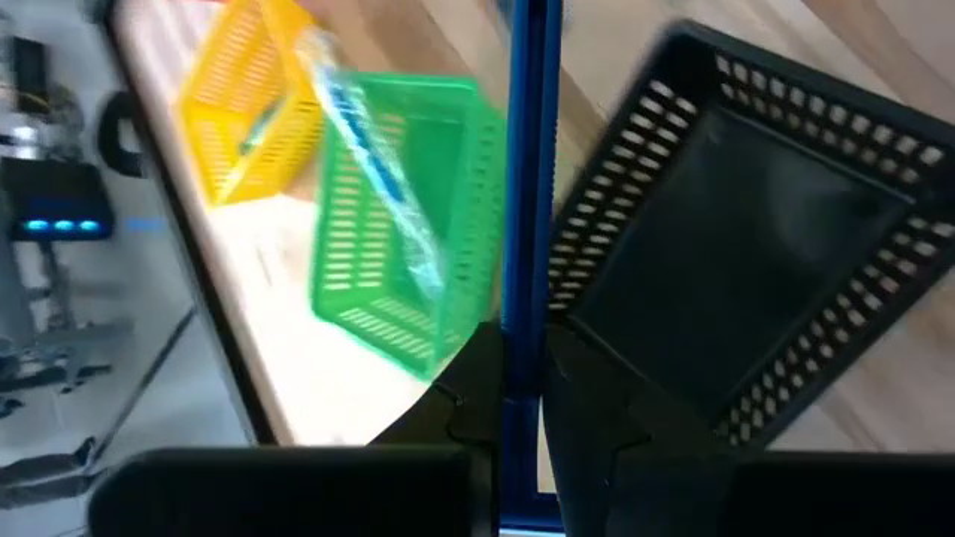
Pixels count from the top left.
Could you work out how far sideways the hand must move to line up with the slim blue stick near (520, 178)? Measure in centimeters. left 0.3
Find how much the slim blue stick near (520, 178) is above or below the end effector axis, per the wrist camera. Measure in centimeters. up 4.1
